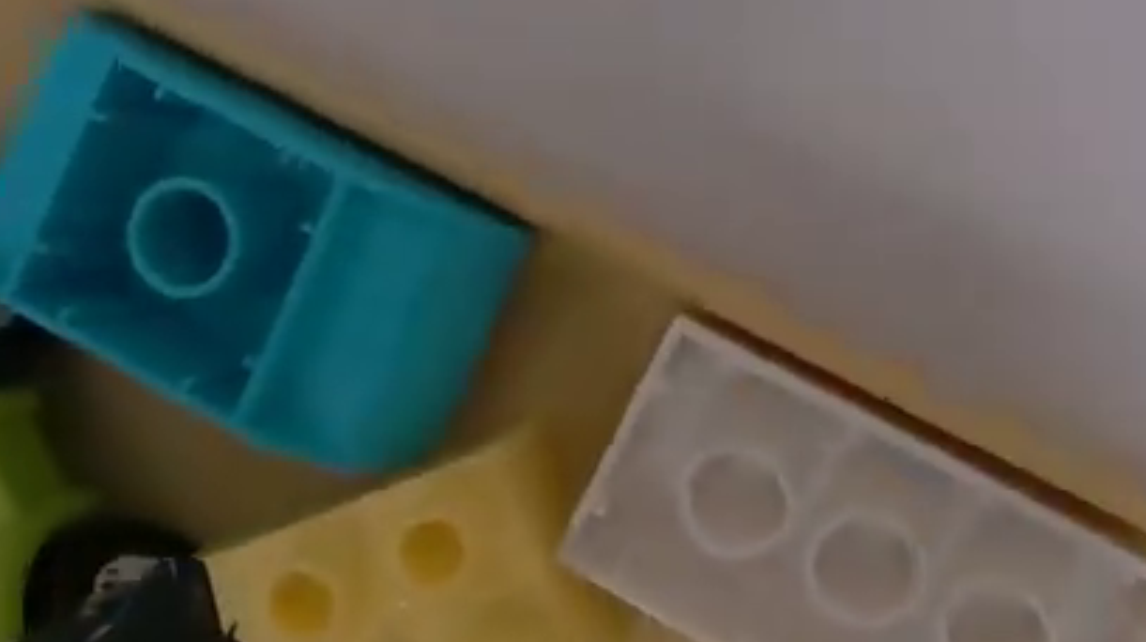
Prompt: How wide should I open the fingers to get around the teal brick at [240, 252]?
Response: 3.4 centimetres

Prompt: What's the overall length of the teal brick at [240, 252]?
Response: 5.9 centimetres

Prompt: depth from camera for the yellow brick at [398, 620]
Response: 12.0 centimetres

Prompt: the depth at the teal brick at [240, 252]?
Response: 11.9 centimetres

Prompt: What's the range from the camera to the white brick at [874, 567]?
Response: 12.3 centimetres

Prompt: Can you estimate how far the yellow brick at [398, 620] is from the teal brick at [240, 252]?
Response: 4.4 centimetres

